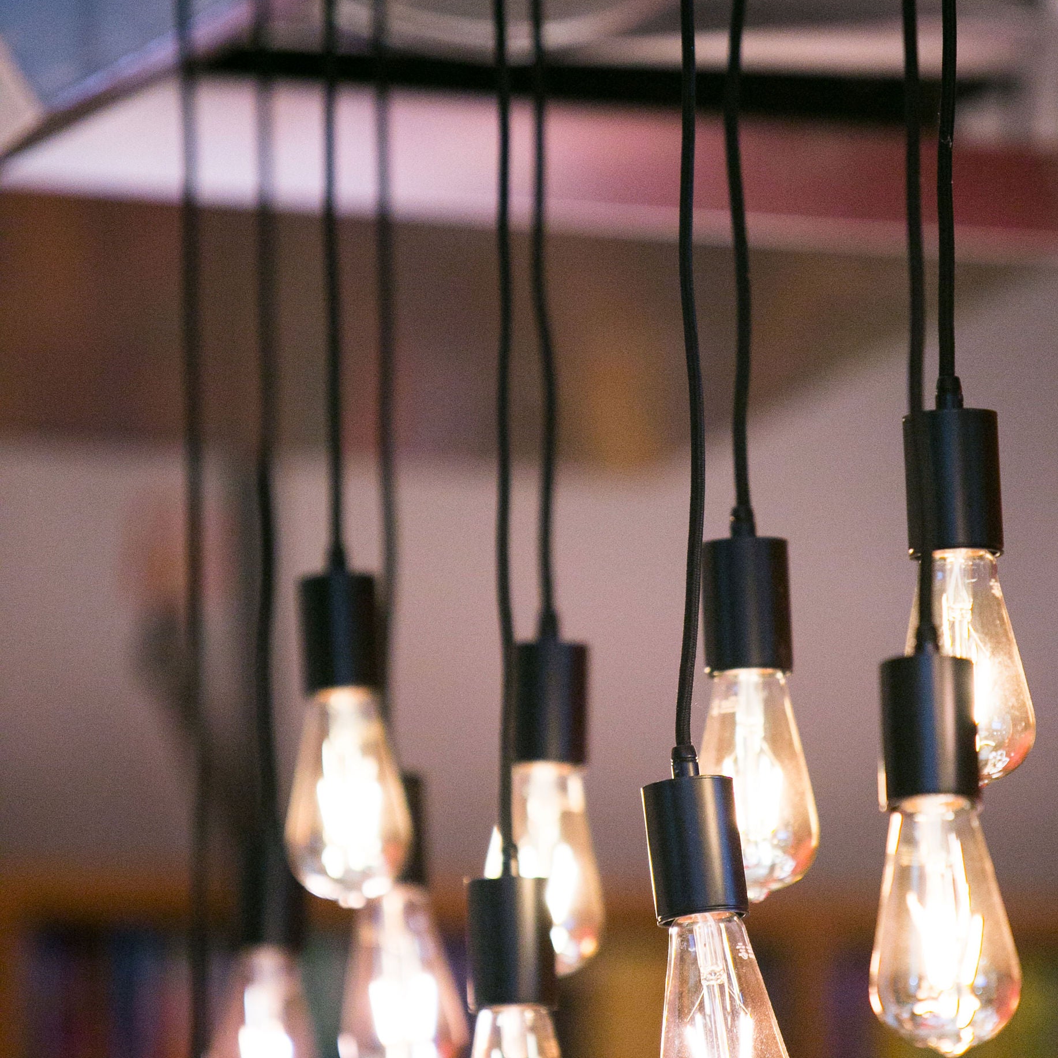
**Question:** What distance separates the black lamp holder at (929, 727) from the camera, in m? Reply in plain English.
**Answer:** That's 1.37 m.

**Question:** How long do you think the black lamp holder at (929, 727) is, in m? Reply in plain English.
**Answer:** I make the black lamp holder at (929, 727) about 0.07 m.

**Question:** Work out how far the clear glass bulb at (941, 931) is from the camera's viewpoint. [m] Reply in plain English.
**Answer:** About 1.35 m from the camera.

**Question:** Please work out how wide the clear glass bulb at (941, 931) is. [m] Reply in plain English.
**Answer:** Roughly 0.06 m.

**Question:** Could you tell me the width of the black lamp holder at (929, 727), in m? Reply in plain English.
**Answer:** Close to 0.04 m.

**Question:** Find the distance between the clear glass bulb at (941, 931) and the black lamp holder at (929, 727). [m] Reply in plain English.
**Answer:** Around 0.09 m.

